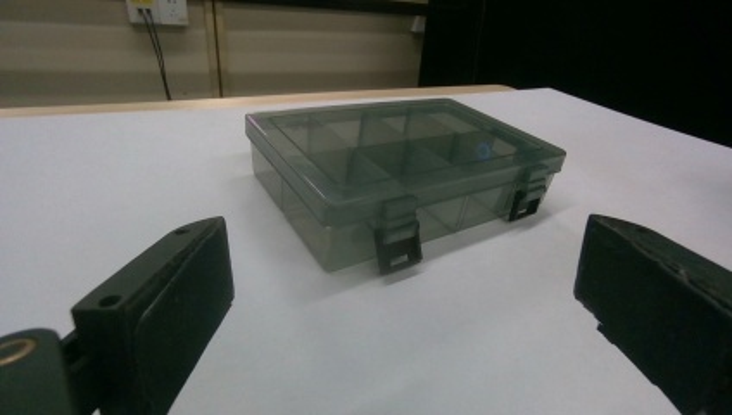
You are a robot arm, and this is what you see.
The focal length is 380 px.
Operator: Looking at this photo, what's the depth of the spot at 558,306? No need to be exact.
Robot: 0.20 metres
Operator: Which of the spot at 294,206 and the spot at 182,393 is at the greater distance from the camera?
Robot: the spot at 294,206
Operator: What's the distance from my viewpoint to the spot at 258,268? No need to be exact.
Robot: 0.20 metres
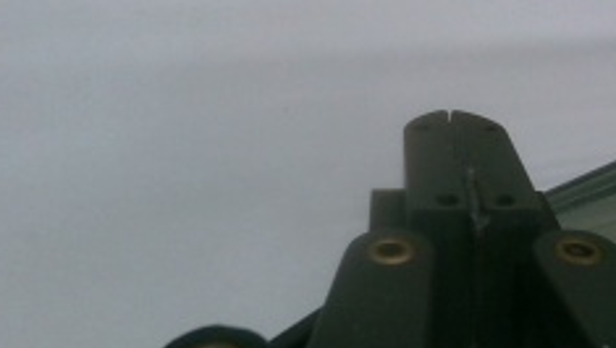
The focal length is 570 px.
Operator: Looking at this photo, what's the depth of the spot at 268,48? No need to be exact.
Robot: 0.22 metres
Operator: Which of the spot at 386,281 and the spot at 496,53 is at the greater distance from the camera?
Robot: the spot at 496,53
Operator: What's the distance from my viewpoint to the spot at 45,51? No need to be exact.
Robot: 0.20 metres
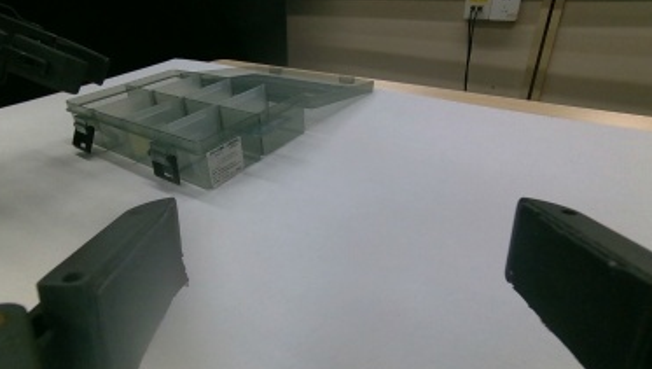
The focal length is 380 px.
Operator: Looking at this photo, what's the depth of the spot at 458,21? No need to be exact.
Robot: 1.39 metres
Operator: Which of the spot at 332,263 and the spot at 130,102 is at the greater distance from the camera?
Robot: the spot at 130,102
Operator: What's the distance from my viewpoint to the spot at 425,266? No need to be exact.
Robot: 0.21 metres
